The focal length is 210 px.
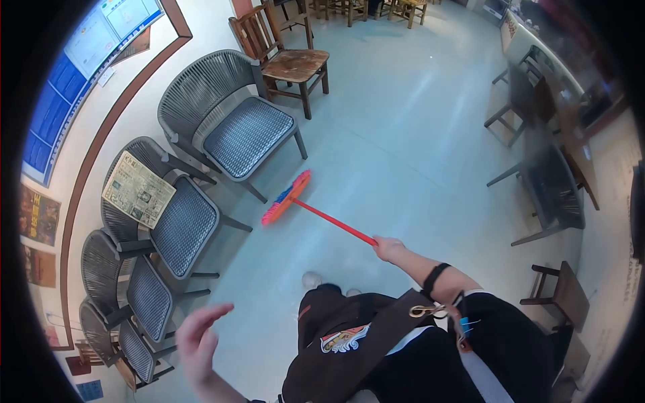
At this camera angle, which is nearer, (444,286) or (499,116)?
(444,286)

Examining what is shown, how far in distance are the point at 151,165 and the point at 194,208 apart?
1.132 ft

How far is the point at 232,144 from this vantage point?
37.64 inches

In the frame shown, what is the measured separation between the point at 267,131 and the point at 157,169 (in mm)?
632

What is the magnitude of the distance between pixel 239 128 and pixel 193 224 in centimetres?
56.5

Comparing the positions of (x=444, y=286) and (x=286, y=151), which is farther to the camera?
(x=286, y=151)

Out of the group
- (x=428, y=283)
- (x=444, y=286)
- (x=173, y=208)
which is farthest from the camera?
(x=173, y=208)

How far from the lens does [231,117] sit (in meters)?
1.007

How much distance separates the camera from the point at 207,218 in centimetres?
86.6

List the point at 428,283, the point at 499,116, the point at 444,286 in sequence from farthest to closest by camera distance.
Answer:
the point at 499,116
the point at 428,283
the point at 444,286

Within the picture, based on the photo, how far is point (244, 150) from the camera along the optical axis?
37.22 inches

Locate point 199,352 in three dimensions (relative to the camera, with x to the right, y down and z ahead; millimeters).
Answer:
(-156, 164, 158)

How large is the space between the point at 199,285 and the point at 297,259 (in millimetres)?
738

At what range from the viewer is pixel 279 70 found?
3.440 ft

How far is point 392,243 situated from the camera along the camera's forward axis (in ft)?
1.811

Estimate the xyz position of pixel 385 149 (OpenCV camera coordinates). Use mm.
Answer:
(515, -632, 1955)

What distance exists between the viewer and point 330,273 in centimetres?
125.5

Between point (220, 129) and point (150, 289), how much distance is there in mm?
1022

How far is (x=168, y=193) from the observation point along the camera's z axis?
88.2cm

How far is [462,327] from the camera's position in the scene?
6.55 inches

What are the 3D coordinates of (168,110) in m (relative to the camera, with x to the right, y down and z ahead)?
(-0.845, -0.521, 0.701)

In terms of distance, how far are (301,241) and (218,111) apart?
3.600 feet
